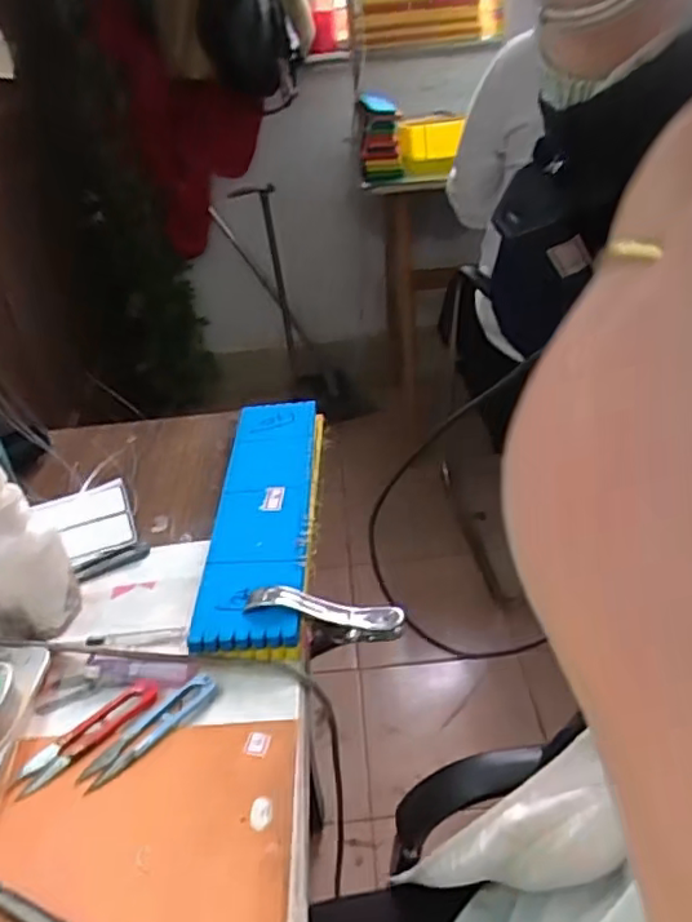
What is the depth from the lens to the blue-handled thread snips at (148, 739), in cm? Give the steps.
Opposite edges: (79, 783), (214, 681)
Physical span parallel to the image plane ~ 11.1 cm
Apparent span = sqrt((214 - 79)**2 + (783 - 681)**2) = 169 px
Focal length ~ 730 px
Distance = focal length * physical span / apparent span = 730 * 11.1 / 169 = 47.9 cm
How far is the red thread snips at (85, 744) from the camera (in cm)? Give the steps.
Opposite edges: (16, 797), (159, 689)
Physical span parallel to the image plane ~ 11.8 cm
Apparent span = sqrt((159 - 16)**2 + (797 - 689)**2) = 179 px
Distance = focal length * physical span / apparent span = 730 * 11.8 / 179 = 48.1 cm
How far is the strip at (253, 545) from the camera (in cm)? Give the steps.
Opposite edges: (275, 403), (247, 655)
Physical span parallel to the image plane ~ 23.1 cm
Apparent span = sqrt((275 - 247)**2 + (655 - 403)**2) = 254 px
Distance = focal length * physical span / apparent span = 730 * 23.1 / 254 = 66.4 cm
